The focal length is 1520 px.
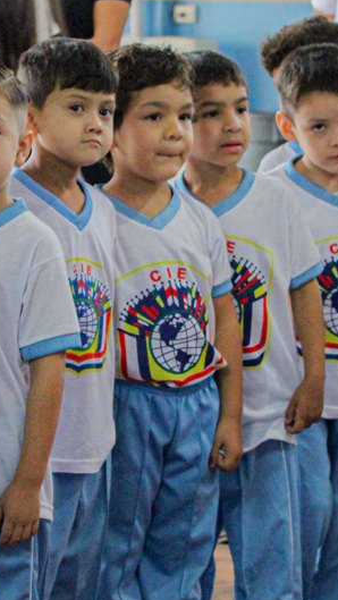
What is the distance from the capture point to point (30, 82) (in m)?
2.54

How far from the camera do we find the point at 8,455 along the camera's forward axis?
2234 mm

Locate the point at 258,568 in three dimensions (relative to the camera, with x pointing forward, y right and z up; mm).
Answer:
(2827, 168, -505)

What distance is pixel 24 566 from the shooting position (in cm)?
226

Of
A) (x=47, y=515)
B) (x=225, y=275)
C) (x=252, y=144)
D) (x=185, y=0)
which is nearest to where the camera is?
(x=47, y=515)

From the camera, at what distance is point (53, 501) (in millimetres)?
2409

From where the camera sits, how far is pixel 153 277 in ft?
8.64

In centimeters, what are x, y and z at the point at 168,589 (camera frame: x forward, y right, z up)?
(271, 0, -52)

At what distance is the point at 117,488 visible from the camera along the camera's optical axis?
8.73ft

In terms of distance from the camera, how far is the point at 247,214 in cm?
284

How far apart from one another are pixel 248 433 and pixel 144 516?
0.87 ft

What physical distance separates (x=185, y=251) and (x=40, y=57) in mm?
417

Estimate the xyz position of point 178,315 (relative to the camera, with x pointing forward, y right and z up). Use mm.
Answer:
(2638, 17, -28)

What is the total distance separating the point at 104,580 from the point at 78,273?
1.93 ft

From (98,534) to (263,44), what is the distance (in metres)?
1.49

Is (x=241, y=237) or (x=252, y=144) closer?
(x=241, y=237)

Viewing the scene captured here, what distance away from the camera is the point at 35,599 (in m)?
2.29

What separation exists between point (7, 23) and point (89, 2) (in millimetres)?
797

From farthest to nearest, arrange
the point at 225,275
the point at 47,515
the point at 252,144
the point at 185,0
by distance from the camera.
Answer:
the point at 185,0 → the point at 252,144 → the point at 225,275 → the point at 47,515

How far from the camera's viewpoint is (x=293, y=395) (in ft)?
9.38

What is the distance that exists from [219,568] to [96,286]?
1597 mm

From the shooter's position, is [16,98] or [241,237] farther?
[241,237]

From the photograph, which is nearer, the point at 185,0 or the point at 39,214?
the point at 39,214
